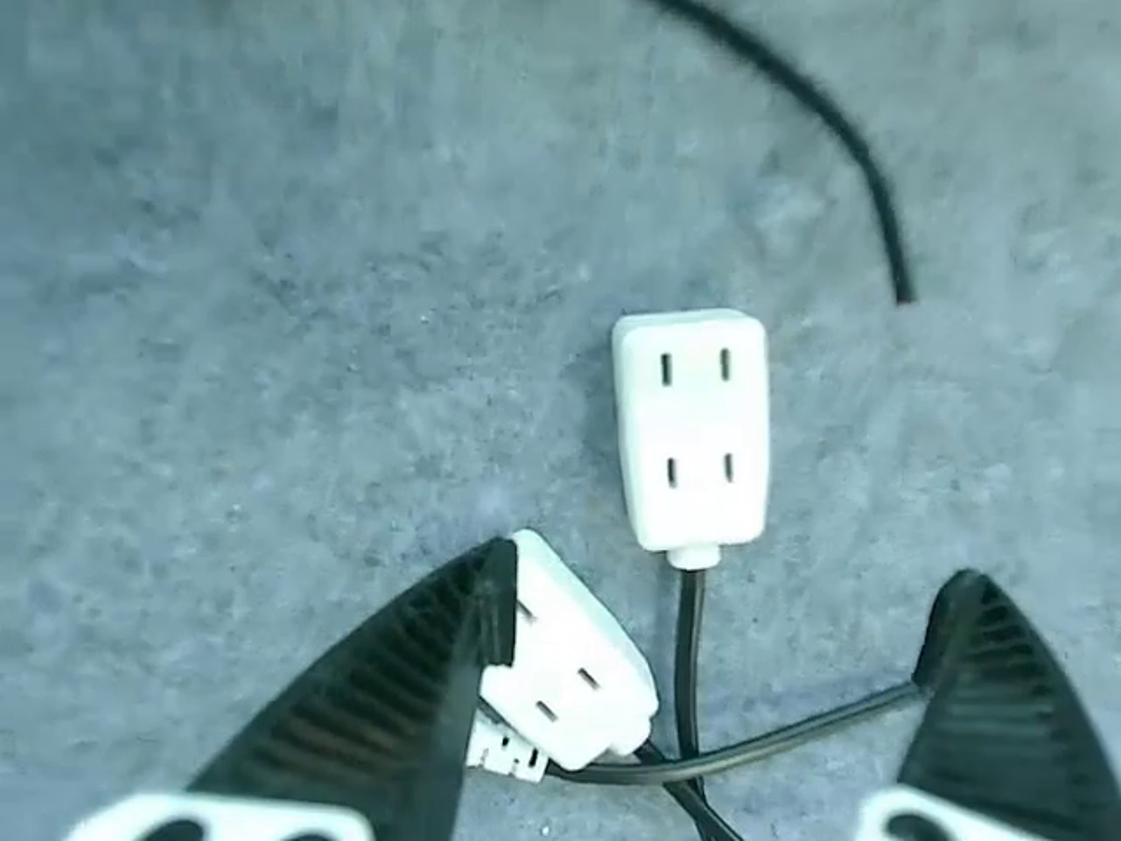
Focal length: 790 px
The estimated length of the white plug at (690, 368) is 0.058 m.
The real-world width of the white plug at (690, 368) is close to 0.030 m.
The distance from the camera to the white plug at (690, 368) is 0.158 m.
